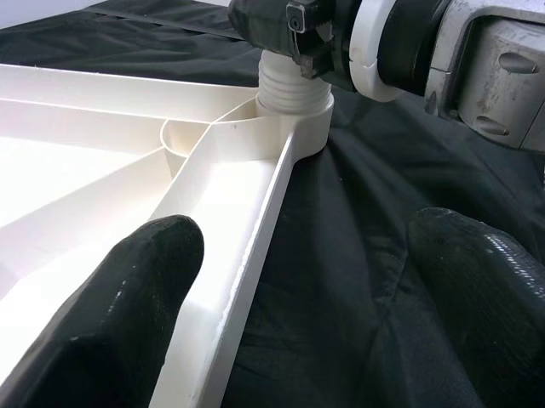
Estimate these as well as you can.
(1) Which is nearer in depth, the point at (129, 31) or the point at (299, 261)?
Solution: The point at (299, 261)
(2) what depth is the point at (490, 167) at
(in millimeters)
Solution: Approximately 245 millimeters
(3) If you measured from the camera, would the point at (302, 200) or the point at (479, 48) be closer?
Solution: The point at (479, 48)
